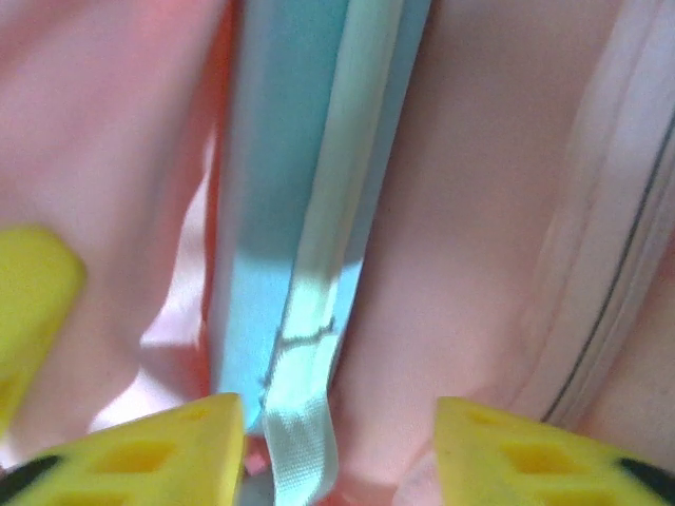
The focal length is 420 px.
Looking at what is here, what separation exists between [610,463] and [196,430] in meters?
0.07

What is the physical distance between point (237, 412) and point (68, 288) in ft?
0.14

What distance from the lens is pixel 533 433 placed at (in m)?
0.07

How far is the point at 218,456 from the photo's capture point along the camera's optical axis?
3.02 inches

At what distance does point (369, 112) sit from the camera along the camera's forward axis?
75mm

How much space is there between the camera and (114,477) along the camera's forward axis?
0.06 metres

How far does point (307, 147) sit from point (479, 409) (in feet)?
0.20

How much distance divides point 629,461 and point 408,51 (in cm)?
7.8

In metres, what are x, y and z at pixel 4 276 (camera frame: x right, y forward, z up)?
(-0.050, 0.062, -0.003)

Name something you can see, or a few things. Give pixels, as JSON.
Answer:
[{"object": "pale blue-green strip", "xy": [307, 265]}]

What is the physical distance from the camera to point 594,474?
6.0cm

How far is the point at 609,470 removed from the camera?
0.199 ft

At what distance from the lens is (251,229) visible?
3.23 inches

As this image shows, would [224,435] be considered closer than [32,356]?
No

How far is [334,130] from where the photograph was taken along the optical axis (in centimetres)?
7.4

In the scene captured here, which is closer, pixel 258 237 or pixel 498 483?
pixel 498 483

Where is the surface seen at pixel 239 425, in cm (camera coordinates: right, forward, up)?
(-2.1, 9.1, -3.7)
